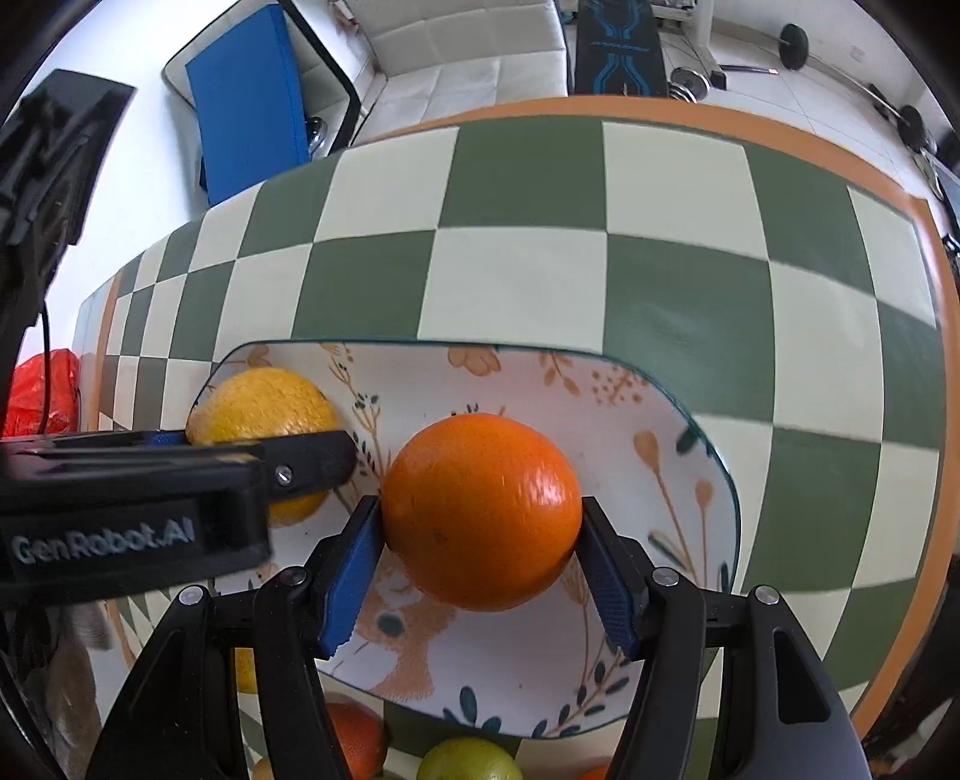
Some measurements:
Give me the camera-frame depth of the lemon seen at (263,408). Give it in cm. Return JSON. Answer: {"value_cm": 10.8}
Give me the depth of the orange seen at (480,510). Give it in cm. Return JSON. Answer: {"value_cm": 8.9}
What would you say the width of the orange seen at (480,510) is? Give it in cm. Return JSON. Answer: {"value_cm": 5.7}
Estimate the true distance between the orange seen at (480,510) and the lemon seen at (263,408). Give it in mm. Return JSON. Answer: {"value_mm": 78}
